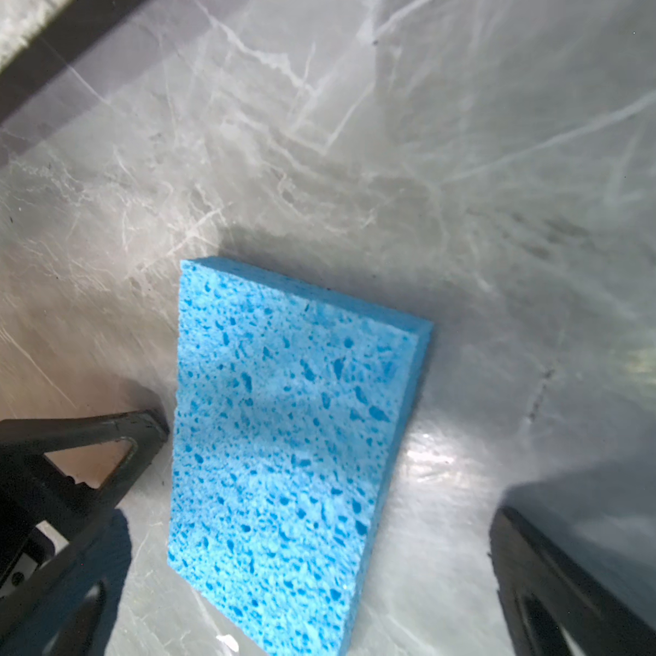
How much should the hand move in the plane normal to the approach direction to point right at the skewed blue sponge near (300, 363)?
0.1 in to the left, 1.3 in up
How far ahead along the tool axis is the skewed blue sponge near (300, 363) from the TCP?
0.9 in
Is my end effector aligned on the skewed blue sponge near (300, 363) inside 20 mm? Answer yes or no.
no
